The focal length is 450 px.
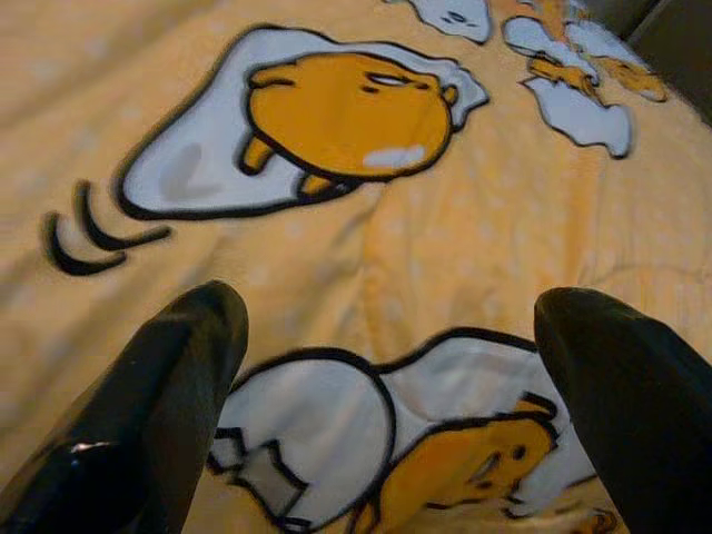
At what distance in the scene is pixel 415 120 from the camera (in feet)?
0.941

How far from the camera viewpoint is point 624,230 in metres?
0.316

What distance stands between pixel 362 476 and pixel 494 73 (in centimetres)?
32.8

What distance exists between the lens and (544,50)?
0.470 meters

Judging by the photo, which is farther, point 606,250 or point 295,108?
point 606,250

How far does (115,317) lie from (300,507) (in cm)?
13.3

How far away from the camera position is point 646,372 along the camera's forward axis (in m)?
0.068

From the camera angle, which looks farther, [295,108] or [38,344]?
[295,108]

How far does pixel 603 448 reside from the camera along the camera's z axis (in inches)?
3.17

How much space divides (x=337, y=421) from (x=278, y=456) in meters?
0.032

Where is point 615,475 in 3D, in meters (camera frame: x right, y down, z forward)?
(0.045, 0.036, 0.077)

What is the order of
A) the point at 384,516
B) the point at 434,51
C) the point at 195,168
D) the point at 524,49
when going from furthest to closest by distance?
the point at 524,49 → the point at 434,51 → the point at 384,516 → the point at 195,168

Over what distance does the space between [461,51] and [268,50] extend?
0.612ft

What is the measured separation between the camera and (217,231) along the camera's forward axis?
0.632 ft

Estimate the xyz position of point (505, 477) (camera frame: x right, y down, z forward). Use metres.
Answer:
(0.092, 0.132, 0.279)

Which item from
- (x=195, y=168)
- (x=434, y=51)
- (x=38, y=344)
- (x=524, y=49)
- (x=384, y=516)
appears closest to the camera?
(x=38, y=344)

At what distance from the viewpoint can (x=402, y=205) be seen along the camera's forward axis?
9.51 inches

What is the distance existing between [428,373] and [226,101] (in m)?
0.170

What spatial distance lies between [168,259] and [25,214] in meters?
0.054

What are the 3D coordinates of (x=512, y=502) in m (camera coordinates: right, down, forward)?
(0.105, 0.160, 0.303)

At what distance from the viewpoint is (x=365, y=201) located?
0.232 metres

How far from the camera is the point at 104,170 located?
188 mm

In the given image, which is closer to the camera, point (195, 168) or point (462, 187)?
point (195, 168)
